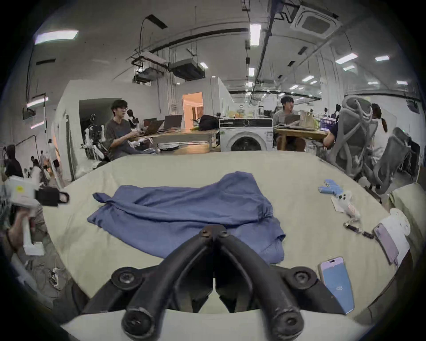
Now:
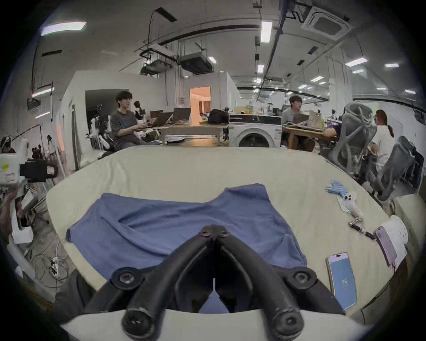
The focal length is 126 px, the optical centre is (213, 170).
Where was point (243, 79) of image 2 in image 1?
[235, 83]
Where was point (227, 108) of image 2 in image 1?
[219, 113]
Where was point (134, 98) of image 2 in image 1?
[128, 107]
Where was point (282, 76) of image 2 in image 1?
[273, 78]
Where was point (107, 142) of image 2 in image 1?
[102, 152]
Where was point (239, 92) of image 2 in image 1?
[232, 96]
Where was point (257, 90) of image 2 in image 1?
[250, 94]
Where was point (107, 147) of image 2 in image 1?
[102, 157]
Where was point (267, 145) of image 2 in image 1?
[260, 148]
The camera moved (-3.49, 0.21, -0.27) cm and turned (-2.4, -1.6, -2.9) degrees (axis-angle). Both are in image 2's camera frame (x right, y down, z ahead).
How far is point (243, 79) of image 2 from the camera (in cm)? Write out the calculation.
Match in image 1: (235, 83)
Lens distortion: too large to triangulate
Depth by eye ≈ 642.9 cm
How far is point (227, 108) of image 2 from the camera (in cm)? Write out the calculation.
Match in image 1: (219, 113)
Lens distortion: too large to triangulate
Depth by eye ≈ 250.7 cm
